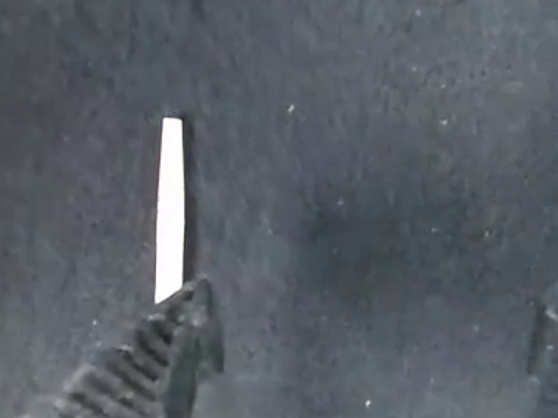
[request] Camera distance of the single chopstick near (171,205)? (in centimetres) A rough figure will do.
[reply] 16 cm
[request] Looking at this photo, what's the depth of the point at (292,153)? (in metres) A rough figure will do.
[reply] 0.16 m
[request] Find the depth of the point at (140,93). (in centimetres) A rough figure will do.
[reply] 16 cm
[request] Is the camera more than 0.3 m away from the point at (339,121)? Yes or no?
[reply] no
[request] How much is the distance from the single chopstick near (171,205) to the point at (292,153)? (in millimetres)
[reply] 32 mm
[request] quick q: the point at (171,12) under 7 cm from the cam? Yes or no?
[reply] no
